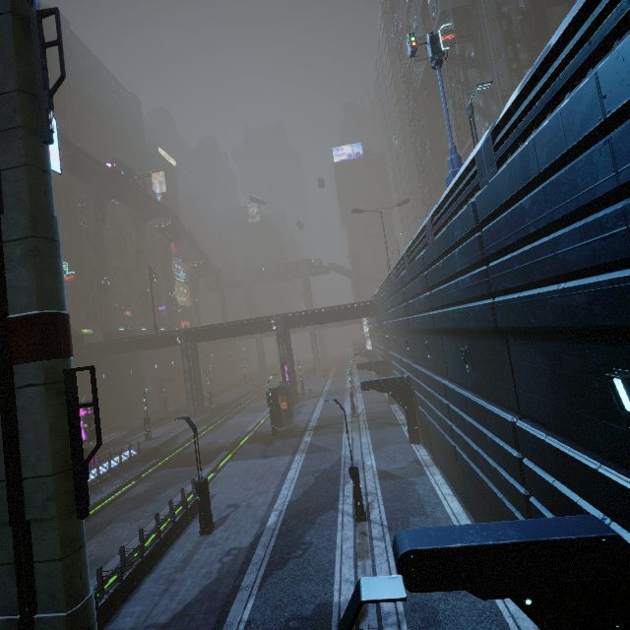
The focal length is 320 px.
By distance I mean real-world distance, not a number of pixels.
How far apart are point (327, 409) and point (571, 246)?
3416 centimetres

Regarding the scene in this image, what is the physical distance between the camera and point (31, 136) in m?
7.59

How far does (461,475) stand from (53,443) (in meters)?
15.2

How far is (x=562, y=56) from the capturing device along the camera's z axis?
5426mm

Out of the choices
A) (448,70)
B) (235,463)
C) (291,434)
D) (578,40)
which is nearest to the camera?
(578,40)

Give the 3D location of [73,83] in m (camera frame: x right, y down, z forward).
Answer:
(-46.37, -44.48, 60.44)

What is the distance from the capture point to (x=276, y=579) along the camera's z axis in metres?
11.8

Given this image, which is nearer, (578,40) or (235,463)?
(578,40)

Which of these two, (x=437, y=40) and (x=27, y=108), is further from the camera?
(x=437, y=40)

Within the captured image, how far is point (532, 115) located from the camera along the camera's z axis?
6.38 metres

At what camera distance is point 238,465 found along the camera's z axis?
77.4ft

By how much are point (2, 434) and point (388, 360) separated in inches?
1250

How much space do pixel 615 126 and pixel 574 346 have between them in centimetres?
358

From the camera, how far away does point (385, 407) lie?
34.2 m

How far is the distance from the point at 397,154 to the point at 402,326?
70298mm

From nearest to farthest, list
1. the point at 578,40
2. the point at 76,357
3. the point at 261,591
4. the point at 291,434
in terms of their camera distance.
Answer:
the point at 578,40
the point at 261,591
the point at 291,434
the point at 76,357

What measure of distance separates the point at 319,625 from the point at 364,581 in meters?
8.38

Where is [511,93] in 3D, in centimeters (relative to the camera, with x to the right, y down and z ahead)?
(1975, -2232, 3167)

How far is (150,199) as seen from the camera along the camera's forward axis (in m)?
60.0

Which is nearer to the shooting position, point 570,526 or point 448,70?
point 570,526

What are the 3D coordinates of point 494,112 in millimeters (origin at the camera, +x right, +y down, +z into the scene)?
(18606, -20951, 32625)

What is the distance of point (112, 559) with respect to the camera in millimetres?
14984

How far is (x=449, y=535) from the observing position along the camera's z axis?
5613mm
